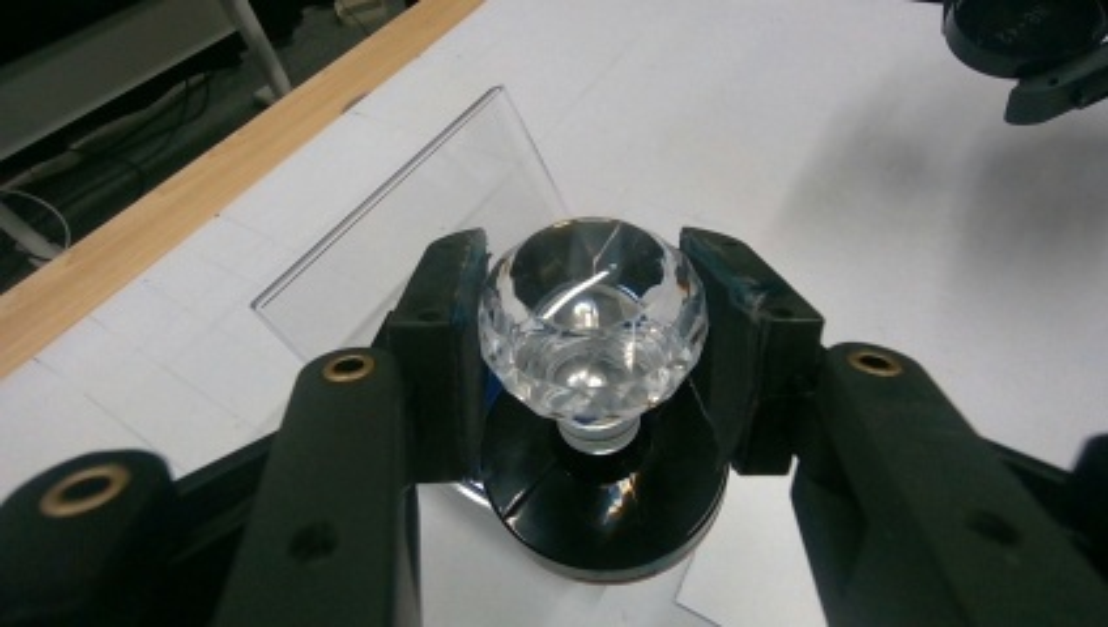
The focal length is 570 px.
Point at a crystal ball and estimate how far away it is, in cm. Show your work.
Position in the image: (618, 359)
Edge pixels: (512, 252), (674, 388)
Size in the image = √((674 - 512)² + (388 - 252)²) = 212 px
Actual size ≈ 3.5 cm
Distance from the camera = focal length · actual size / size in the image = 570 · 3.5 / 212 = 9.4 cm
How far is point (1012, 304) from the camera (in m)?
0.260
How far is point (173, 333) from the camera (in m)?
0.298
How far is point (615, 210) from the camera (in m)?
0.322
